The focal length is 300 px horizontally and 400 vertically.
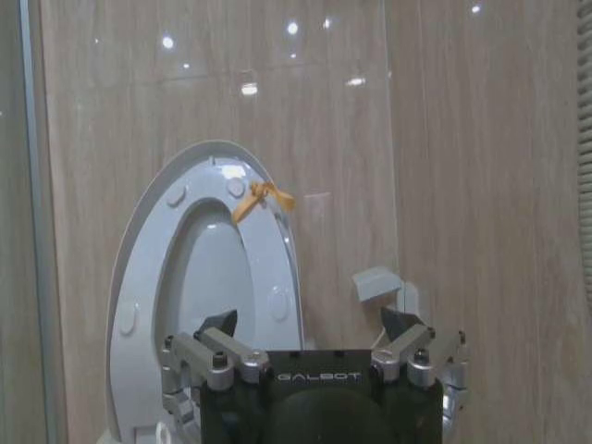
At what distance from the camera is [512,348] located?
416 mm

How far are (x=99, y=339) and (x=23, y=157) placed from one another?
1.522ft

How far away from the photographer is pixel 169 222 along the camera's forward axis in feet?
2.12

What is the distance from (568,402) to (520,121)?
25.8 centimetres

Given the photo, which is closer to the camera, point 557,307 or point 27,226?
point 557,307

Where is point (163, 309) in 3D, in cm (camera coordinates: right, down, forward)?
(-28.0, 13.4, 62.3)

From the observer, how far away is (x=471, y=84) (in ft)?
1.63

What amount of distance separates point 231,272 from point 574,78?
22.88 inches

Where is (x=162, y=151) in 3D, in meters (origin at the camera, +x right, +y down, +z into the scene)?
(-0.424, -0.171, 0.938)

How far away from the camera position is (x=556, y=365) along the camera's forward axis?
345mm

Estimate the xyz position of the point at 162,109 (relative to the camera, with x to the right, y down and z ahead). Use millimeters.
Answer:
(-422, -268, 934)

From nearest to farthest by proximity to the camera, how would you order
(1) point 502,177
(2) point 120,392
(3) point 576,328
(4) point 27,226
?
1. (3) point 576,328
2. (1) point 502,177
3. (2) point 120,392
4. (4) point 27,226

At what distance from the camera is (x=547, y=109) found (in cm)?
34.8

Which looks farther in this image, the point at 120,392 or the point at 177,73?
the point at 177,73

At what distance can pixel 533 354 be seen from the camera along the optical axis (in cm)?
38.0

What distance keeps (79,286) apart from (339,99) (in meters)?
0.93

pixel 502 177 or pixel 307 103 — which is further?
pixel 307 103

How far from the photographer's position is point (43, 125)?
36.28 inches

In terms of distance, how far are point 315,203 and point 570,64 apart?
66.7cm

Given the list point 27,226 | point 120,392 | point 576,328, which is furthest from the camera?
point 27,226

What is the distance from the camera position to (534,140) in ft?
1.21

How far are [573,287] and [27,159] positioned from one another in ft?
4.14

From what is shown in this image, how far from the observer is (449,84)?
0.57m
